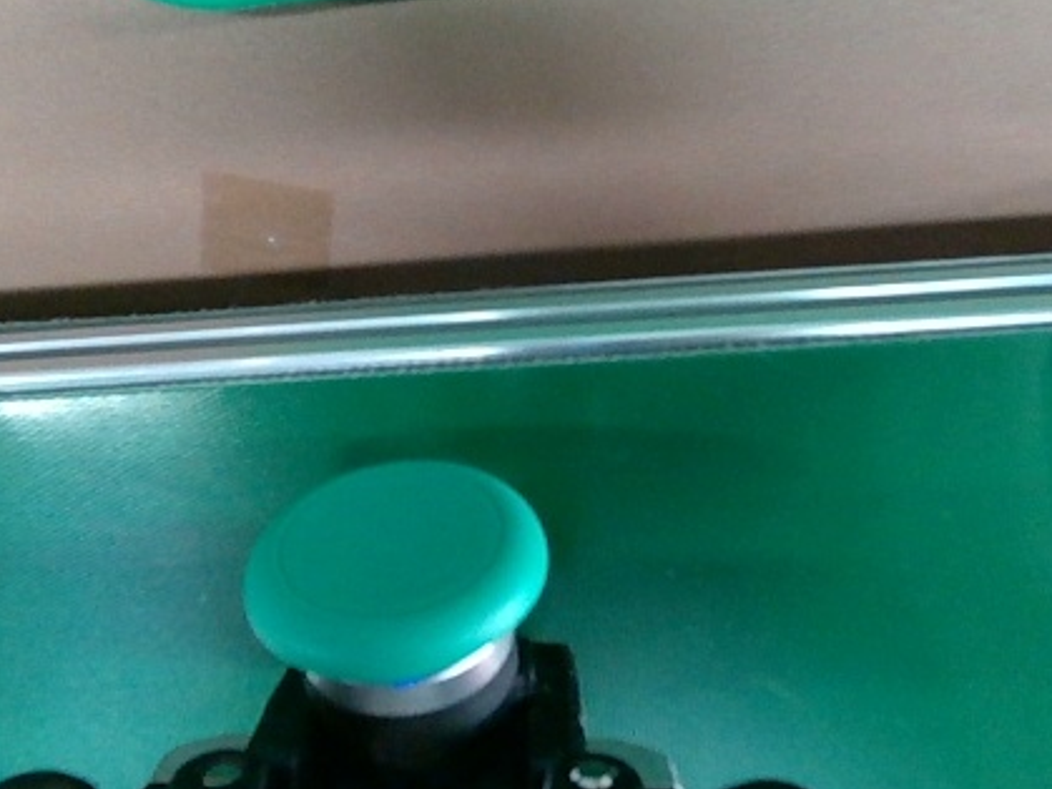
Q: Test: the green-capped button at [410, 561] width greater than 9 centimeters? Write 1 for yes and 0 for no.
A: 0
